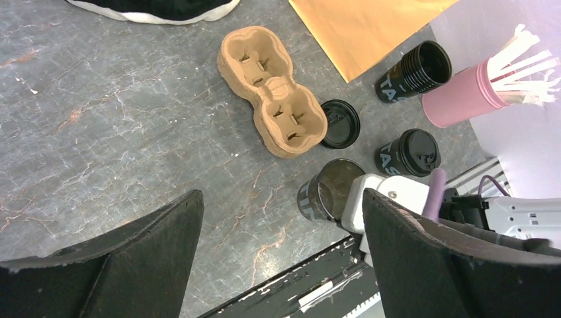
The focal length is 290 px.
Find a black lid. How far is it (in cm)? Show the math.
Location: (343, 122)
Edges: (340, 148), (341, 100)
Span in pixels = sqrt((341 - 340)^2 + (148 - 100)^2) = 48 px
Real span ≈ 9.2 cm
Depth = focal length * real span / span in pixels = 290 * 9.2 / 48 = 55.6 cm
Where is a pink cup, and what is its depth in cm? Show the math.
Location: (464, 99)
Edges: (425, 114), (491, 85)
Span in pixels = sqrt((491 - 425)^2 + (114 - 85)^2) = 72 px
Real span ≈ 15.0 cm
Depth = focal length * real span / span in pixels = 290 * 15.0 / 72 = 60.4 cm
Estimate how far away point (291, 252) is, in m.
0.49
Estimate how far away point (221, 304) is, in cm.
43.3
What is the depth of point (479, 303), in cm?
6.0
